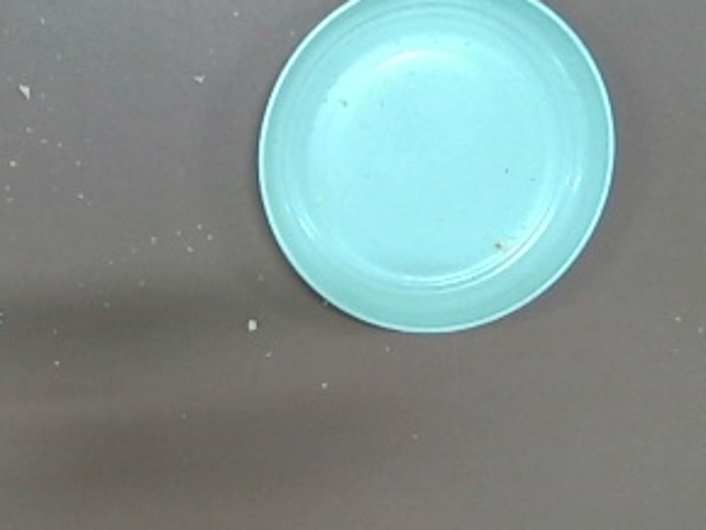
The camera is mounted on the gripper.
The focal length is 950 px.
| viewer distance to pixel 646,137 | 22.7 inches |
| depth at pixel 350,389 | 22.7 inches |
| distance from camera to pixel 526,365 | 23.3 inches |
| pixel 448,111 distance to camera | 21.5 inches |
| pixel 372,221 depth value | 21.8 inches |
